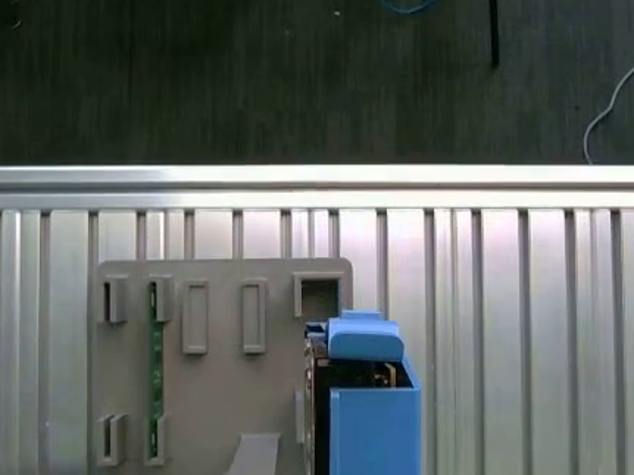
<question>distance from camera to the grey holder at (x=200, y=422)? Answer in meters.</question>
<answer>0.455m</answer>
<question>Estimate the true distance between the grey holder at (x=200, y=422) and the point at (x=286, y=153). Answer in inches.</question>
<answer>36.4in</answer>
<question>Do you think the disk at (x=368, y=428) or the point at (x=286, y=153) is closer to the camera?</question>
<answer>the disk at (x=368, y=428)</answer>
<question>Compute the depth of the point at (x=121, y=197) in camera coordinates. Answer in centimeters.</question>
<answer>48.0cm</answer>
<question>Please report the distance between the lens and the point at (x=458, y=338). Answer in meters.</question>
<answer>0.477m</answer>
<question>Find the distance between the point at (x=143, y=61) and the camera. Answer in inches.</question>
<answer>52.4in</answer>
